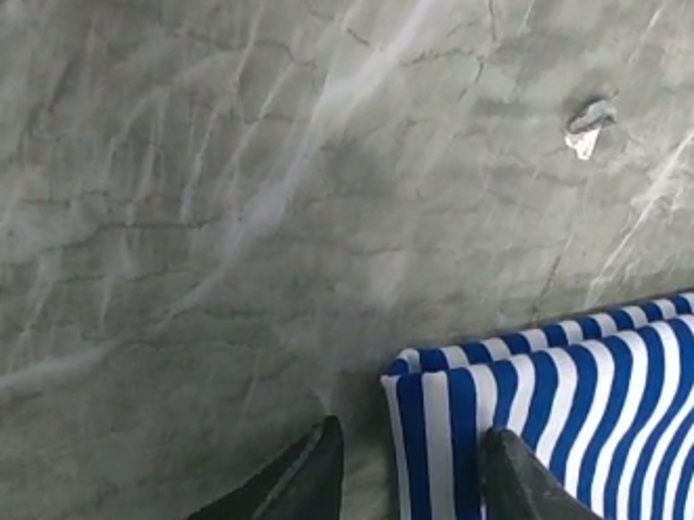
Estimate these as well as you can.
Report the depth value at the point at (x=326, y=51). Measured from the camera, the point at (x=326, y=51) is 12 cm away.
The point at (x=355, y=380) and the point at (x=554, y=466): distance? Measured point to point, the point at (x=355, y=380) and the point at (x=554, y=466) are 5 cm apart.
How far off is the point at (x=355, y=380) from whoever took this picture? The point at (x=355, y=380) lies at roughly 15 cm from the camera.
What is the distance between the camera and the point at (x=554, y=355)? From the lens, the point at (x=554, y=355) is about 16 cm away.
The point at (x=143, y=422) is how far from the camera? The z-distance from the camera to the point at (x=143, y=422) is 13 cm.
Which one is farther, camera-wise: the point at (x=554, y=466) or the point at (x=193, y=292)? Between the point at (x=554, y=466) and the point at (x=193, y=292), the greater distance from the camera belongs to the point at (x=554, y=466).
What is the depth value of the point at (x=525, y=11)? From the viewpoint of this photo, the point at (x=525, y=11) is 14 cm away.
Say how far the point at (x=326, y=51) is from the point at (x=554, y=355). The point at (x=554, y=355) lies at a distance from the point at (x=326, y=51) of about 7 cm.
